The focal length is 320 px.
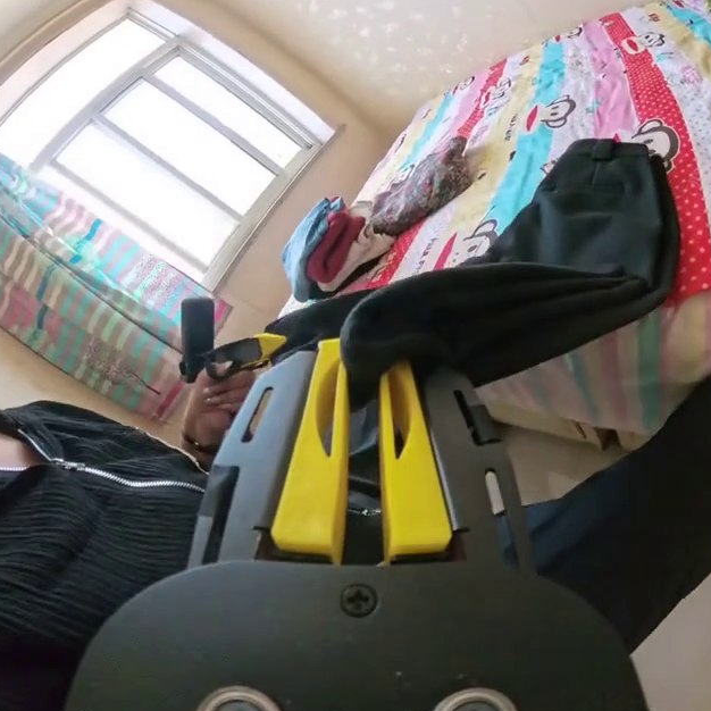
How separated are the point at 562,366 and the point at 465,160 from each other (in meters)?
0.667

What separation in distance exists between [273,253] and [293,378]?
1.687m

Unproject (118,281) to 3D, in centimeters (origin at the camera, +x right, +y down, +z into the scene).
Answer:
(-104.0, -32.4, 114.0)

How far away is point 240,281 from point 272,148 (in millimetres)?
1035

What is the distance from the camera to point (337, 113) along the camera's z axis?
1.786 m

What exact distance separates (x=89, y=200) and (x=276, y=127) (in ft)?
4.254

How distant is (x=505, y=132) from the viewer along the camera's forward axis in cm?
70.9

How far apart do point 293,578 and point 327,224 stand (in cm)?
87.6

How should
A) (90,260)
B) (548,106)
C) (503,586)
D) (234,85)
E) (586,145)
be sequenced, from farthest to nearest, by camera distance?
(234,85)
(90,260)
(548,106)
(586,145)
(503,586)

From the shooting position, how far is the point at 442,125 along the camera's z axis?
116.5 cm

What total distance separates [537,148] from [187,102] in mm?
2062

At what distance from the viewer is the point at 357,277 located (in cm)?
92.5

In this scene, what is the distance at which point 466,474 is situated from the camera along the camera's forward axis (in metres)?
0.070

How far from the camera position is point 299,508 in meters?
0.064

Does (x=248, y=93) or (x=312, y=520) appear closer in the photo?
(x=312, y=520)

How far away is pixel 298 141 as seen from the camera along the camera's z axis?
74.46 inches

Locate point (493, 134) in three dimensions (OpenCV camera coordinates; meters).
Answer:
(0.410, -0.655, 0.754)

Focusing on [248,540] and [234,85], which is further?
[234,85]

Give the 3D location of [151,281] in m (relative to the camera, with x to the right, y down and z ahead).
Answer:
(-0.931, -0.337, 1.250)

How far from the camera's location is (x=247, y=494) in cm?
6.6

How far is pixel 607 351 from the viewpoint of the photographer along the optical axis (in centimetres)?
32.3

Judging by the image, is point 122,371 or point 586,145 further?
point 122,371

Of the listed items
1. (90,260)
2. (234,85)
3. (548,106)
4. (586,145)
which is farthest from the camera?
(234,85)
